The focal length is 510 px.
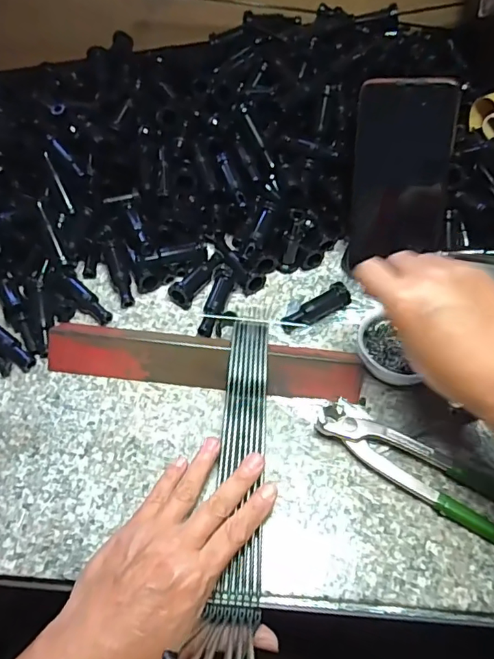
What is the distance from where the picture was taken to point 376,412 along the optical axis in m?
0.42

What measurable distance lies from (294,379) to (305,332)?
55 millimetres

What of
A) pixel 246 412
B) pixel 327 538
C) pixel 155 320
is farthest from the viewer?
pixel 155 320

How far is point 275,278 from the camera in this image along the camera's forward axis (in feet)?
1.64

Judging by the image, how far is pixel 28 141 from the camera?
1.646ft

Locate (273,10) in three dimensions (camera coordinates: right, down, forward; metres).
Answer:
(0.031, -0.372, 0.590)

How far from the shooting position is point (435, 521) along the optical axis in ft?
1.21

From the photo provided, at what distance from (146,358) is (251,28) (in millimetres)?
425

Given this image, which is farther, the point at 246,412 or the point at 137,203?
the point at 137,203

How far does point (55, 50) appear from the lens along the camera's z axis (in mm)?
664

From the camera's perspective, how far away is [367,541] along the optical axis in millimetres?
360

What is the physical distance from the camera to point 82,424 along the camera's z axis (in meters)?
0.41

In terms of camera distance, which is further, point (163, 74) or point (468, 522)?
point (163, 74)

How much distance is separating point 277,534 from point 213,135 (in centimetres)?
38.6

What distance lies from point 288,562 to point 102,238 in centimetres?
33.2

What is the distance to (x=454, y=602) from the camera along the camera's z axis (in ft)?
1.12

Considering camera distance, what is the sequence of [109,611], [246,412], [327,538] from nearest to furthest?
[109,611] → [327,538] → [246,412]

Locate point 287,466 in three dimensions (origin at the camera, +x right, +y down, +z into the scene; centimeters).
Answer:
(3.1, 10.5, 38.9)

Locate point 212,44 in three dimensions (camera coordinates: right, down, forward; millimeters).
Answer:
(-43, -349, 620)

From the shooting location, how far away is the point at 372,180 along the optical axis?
0.45 m

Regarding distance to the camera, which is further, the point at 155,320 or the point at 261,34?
the point at 261,34

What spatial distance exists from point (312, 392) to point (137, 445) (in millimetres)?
148

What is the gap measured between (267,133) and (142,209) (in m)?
0.15
